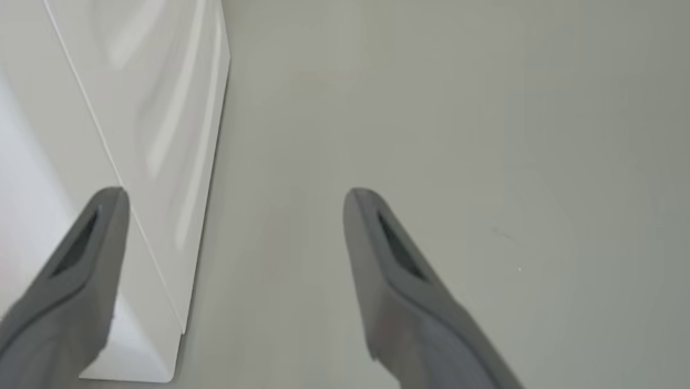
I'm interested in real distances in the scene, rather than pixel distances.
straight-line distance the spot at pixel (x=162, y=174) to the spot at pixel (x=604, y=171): 44.6 cm
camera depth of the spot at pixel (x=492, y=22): 78.3 cm
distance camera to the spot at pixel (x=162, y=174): 40.3 cm
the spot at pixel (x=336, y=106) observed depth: 67.5 cm
